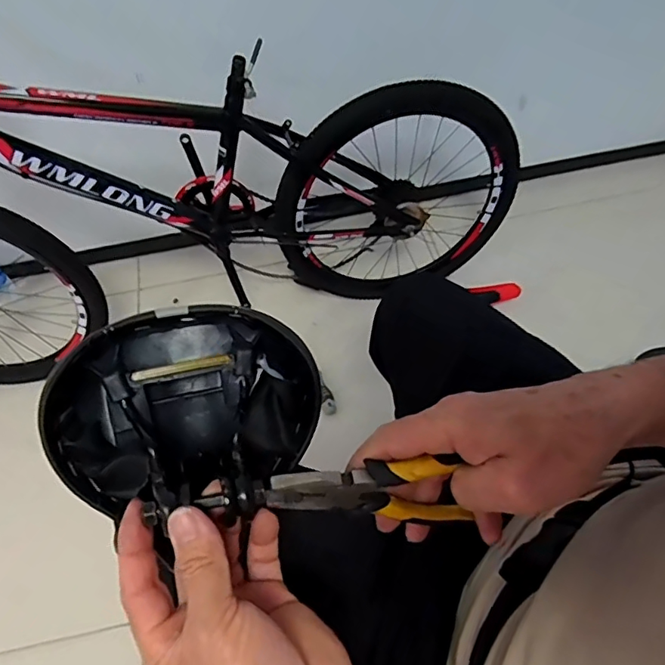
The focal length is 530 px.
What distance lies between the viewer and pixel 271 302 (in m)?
1.301

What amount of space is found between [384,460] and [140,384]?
155mm

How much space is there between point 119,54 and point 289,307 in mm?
633

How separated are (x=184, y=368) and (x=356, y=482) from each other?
12.8 cm

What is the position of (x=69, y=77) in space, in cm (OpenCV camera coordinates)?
(-52.9, -51.3, 106.8)

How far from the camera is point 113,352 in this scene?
33.0 cm

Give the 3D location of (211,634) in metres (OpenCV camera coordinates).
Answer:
(-0.056, 0.139, 0.239)

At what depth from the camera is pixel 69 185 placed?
88.1 cm

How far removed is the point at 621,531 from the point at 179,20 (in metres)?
1.073

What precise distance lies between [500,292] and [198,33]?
85.2 cm

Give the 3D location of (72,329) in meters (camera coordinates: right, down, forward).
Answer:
(-0.561, -0.005, 1.131)

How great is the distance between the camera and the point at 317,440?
3.611 feet

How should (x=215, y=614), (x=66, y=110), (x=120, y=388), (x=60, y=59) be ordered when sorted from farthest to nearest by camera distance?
(x=60, y=59) > (x=66, y=110) > (x=120, y=388) > (x=215, y=614)

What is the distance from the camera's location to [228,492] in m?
0.291

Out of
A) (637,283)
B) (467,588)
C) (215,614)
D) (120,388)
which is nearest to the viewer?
(215,614)

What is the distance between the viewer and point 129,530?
11.09 inches

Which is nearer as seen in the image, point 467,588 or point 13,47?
point 467,588

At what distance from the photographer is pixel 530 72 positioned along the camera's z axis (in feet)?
3.970

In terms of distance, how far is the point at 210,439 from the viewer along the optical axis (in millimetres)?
349

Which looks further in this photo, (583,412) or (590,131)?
(590,131)

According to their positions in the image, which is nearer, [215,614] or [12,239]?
[215,614]

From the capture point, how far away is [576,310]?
1.331m

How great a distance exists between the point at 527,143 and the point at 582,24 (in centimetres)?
50.4
